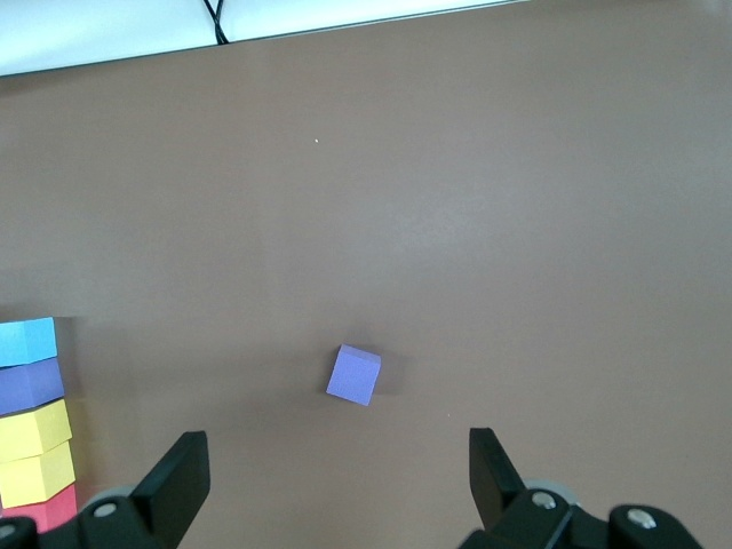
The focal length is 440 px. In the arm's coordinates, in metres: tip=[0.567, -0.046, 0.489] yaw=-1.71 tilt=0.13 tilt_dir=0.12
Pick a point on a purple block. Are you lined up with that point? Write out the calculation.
Purple block: at (357, 368)
Going straight down, the gripper lands at: (369, 318)
Gap right in the picture ≈ -0.015 m
Gap up in the picture ≈ -0.063 m
Picture right, in the arm's axes = (cos(yaw), sin(yaw)) = (cos(-1.71), sin(-1.71)) = (-0.139, -0.990)
Picture up, in the arm's axes = (-sin(yaw), cos(yaw)) = (0.990, -0.139)
Move = gap right · picture right + gap up · picture up = -0.015 · (-0.139, -0.990) + (-0.063) · (0.990, -0.139) = (-0.060, 0.024) m
New position = tip + move = (0.567, -0.046) + (-0.060, 0.024) = (0.507, -0.022) m
Distance to move = √((-0.060)² + 0.024²) = 0.065 m
Lined up (within 0.02 m)? 0.065 ≥ 0.02, so no
